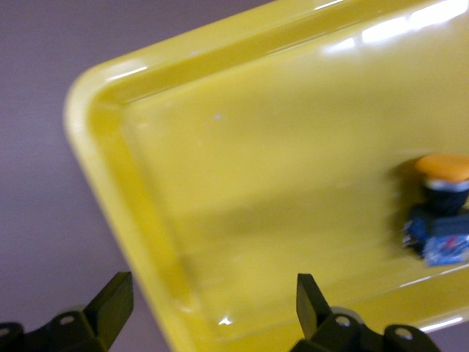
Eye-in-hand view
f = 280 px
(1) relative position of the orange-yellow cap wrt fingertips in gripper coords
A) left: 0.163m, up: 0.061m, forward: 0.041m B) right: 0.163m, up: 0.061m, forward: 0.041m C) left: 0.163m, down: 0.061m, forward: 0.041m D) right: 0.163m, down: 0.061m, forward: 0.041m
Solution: B
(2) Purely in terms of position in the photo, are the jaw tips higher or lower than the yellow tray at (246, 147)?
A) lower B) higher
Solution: A
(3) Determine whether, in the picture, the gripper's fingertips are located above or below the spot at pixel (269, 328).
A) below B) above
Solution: B
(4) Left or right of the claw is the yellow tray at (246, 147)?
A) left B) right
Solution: B
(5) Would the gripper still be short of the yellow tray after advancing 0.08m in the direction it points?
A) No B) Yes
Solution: A
